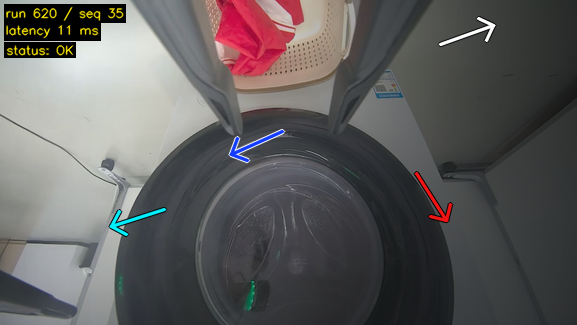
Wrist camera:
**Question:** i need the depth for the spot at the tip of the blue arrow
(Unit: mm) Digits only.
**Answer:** 409

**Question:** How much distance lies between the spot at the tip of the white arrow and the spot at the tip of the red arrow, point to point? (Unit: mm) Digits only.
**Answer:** 405

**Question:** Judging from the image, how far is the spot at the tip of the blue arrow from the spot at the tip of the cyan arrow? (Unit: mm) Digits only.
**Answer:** 1026

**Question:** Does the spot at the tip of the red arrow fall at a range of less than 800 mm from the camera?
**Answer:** yes

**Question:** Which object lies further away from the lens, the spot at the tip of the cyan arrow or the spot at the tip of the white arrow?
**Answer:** spot at the tip of the cyan arrow

